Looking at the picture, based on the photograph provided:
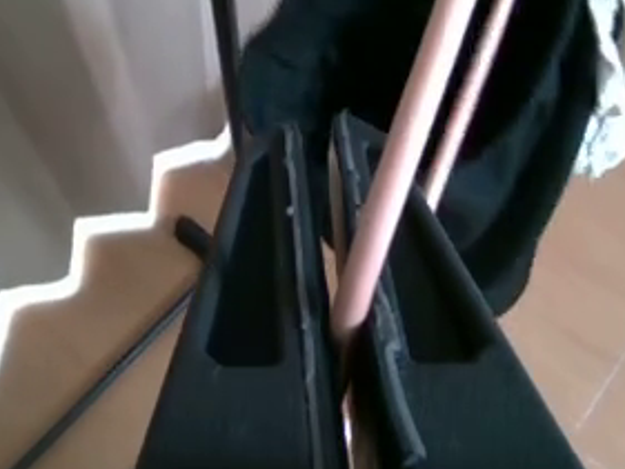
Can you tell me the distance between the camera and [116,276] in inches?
50.50

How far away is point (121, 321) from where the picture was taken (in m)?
1.244

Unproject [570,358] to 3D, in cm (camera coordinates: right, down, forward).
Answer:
(41.7, 20.0, 123.4)

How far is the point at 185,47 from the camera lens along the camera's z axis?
1131 mm

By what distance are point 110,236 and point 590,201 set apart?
0.890 metres

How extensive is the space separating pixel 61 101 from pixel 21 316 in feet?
1.485

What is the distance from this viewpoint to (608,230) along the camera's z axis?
53.15 inches

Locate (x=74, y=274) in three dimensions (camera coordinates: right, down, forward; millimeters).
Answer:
(-423, 70, 1268)

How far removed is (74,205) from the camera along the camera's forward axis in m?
1.222

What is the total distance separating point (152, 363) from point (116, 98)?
44.6cm

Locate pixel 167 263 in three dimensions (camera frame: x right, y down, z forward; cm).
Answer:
(-26.1, 5.0, 129.4)

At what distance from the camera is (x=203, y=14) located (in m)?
1.100

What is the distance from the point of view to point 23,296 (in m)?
1.226

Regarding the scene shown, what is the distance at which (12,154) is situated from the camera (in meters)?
0.978

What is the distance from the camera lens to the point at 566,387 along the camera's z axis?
1.212m

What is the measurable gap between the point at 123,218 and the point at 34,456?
425mm
